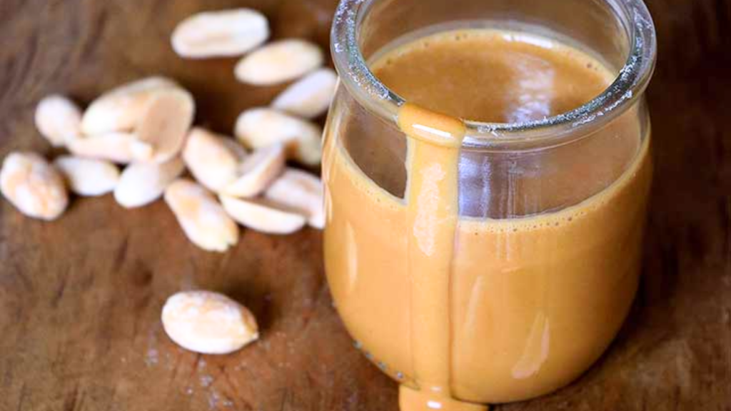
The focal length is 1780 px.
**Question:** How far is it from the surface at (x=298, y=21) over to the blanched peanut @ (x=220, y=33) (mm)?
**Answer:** approximately 17 mm

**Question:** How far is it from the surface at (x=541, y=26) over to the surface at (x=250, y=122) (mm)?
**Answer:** approximately 65 mm

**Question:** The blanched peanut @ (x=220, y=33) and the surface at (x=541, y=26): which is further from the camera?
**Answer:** the blanched peanut @ (x=220, y=33)

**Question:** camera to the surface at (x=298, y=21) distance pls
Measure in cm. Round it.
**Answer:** approximately 35 cm

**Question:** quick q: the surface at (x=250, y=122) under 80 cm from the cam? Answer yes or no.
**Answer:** yes

